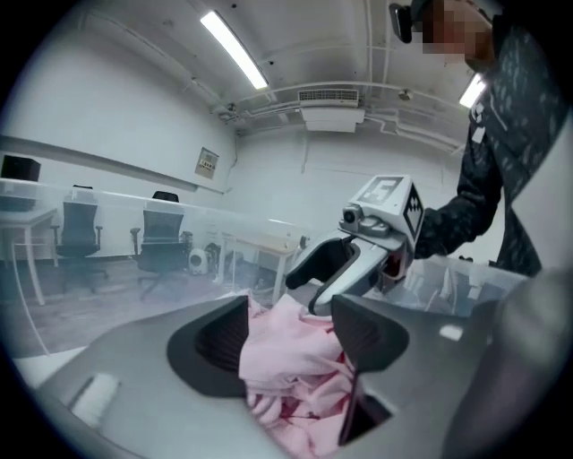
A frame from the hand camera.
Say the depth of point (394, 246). about 11.8 cm
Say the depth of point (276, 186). about 254.4 cm
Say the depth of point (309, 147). about 237.1 cm
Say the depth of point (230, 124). about 249.0 cm
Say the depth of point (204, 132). about 204.8 cm
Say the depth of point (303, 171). about 238.4 cm
